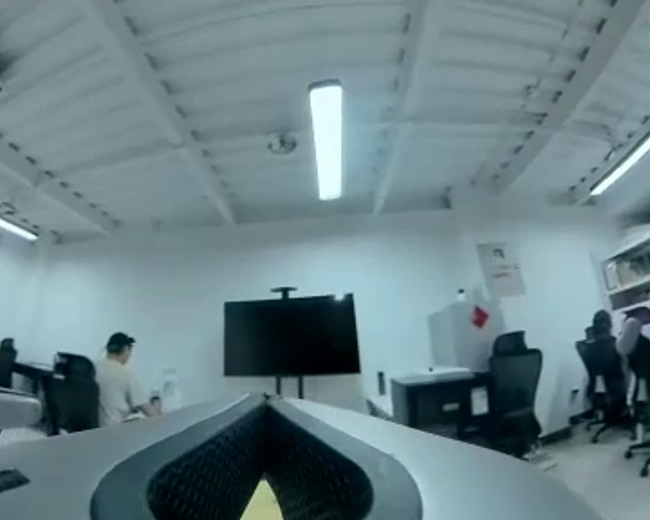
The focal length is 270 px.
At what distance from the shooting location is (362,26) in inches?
75.81

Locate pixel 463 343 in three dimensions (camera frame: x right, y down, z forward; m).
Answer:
(1.690, 0.993, 3.211)

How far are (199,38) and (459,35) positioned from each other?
7.613 feet

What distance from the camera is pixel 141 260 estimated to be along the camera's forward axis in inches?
166.20

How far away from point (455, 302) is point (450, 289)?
3.166ft

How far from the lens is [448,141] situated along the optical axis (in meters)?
3.581

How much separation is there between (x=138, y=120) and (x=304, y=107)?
1880 millimetres

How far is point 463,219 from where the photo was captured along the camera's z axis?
454.1 cm

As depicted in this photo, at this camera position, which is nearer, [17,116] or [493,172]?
[17,116]

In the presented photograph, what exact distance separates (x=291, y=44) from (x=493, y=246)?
4189 mm

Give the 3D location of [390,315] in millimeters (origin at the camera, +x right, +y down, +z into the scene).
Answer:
(995, 814, 4112)

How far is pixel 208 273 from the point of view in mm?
4217

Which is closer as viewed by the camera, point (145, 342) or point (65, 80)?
point (65, 80)

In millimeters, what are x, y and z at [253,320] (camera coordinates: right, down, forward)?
(-884, 779, 3318)

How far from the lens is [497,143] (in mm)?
3686

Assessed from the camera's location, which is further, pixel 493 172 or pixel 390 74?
pixel 493 172

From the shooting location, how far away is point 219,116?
2593 mm

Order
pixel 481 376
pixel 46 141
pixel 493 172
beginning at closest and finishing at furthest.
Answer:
pixel 481 376
pixel 46 141
pixel 493 172

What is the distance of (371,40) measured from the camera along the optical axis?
81.76 inches

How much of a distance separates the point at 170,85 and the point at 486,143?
13.590 feet

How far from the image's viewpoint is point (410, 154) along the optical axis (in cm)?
374.4

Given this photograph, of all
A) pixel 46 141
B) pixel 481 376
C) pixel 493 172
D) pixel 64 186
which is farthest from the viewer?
pixel 493 172

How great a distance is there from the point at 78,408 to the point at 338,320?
286.3 cm
